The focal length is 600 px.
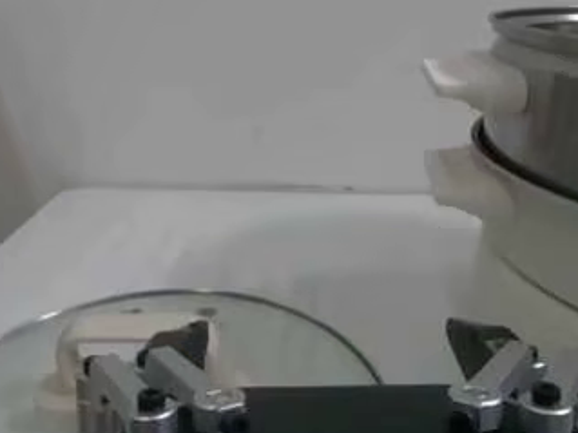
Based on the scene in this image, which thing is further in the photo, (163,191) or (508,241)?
(163,191)

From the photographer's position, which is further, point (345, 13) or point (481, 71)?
point (345, 13)

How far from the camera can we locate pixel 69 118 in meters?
0.67

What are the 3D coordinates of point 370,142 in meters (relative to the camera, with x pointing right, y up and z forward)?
(0.091, 0.083, 0.663)

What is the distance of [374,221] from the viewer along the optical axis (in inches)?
24.09

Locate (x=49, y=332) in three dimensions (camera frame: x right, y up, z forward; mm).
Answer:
(-170, -82, 430)

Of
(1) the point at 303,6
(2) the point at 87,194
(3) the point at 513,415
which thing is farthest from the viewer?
(2) the point at 87,194

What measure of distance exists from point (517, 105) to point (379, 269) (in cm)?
25.0

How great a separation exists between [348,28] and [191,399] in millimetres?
521

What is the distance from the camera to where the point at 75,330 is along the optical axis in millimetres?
329

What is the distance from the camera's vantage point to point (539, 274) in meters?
0.30

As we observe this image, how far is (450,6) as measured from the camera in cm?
60.0

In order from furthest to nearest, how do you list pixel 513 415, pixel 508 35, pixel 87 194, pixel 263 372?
pixel 87 194 > pixel 263 372 > pixel 508 35 > pixel 513 415

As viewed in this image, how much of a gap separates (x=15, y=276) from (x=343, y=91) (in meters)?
0.37

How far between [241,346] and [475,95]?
0.746ft

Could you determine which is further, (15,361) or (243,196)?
(243,196)

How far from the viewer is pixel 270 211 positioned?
2.085ft

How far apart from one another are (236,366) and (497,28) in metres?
0.26

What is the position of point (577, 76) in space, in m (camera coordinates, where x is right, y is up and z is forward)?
(0.127, 0.061, 0.257)

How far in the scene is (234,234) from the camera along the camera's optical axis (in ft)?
1.92

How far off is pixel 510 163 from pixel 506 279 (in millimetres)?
67

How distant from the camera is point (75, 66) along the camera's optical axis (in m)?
0.65

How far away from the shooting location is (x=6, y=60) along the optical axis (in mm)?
651
